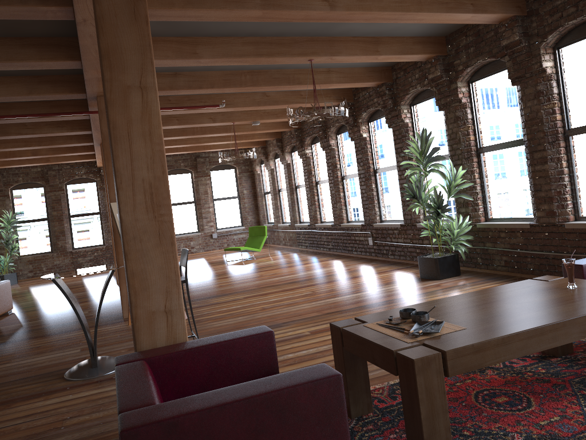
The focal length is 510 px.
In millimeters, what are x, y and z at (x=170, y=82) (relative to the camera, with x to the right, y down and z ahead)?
(-1776, -1644, 7334)

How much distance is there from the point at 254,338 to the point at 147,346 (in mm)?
605

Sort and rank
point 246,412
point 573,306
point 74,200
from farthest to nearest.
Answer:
point 74,200 > point 573,306 > point 246,412

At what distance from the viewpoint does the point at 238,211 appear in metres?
17.2

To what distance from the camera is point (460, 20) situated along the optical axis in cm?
580

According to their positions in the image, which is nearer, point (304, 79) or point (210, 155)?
point (304, 79)

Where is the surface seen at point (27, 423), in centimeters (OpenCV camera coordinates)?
(-186, 158, 354)

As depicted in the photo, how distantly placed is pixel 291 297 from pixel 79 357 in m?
2.84

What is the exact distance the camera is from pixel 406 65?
27.0 feet

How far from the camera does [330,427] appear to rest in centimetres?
201

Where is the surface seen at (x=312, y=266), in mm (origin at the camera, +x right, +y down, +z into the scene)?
(380, 1377, 10047)

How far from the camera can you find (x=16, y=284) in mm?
13891

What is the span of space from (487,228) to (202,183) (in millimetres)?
11304

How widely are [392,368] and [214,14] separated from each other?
11.8 feet

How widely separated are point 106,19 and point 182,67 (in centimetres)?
442

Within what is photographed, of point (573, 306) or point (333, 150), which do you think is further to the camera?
point (333, 150)

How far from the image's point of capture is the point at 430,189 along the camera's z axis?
745 cm

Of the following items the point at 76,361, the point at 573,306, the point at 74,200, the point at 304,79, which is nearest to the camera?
the point at 573,306

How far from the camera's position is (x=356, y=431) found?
277cm

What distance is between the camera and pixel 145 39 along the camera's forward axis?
2933 millimetres

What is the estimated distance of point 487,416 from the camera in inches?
108

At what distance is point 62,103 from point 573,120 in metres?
7.34

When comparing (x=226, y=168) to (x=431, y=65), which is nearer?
(x=431, y=65)
